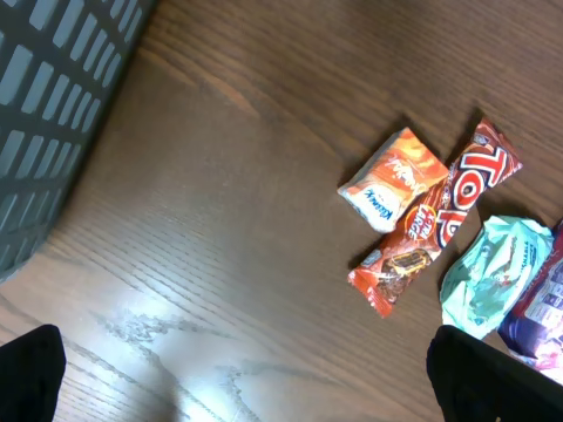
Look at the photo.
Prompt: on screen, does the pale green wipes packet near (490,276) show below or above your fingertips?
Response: Above.

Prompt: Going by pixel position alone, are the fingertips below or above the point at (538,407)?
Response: Above.

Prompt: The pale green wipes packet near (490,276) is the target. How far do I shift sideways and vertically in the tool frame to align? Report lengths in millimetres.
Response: 200 millimetres right, 109 millimetres down.

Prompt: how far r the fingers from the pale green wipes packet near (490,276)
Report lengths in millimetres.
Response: 291 millimetres.

